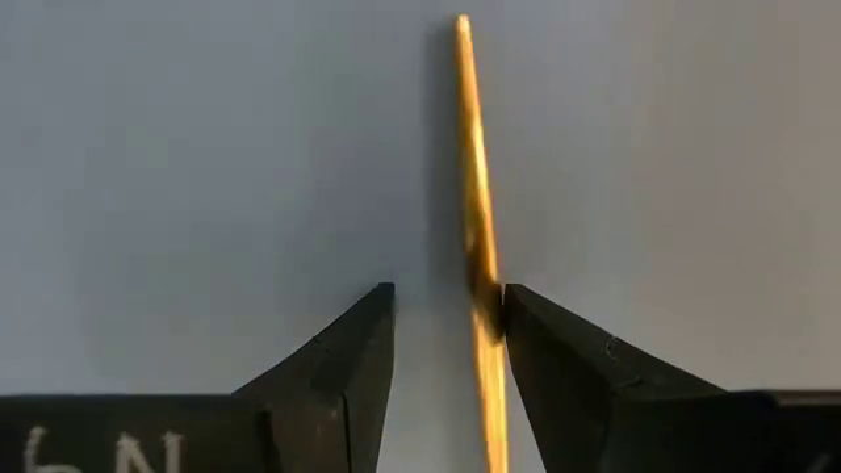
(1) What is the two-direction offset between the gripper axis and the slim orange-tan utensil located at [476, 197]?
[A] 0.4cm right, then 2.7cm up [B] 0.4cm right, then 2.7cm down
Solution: [A]
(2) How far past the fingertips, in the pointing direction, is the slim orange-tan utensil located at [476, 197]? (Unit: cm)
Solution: 0.5cm
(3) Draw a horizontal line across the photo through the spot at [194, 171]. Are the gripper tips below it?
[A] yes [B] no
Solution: [A]
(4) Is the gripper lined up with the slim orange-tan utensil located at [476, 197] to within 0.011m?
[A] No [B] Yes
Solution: [A]
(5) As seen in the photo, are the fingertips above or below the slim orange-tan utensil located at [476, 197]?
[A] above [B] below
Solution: [B]
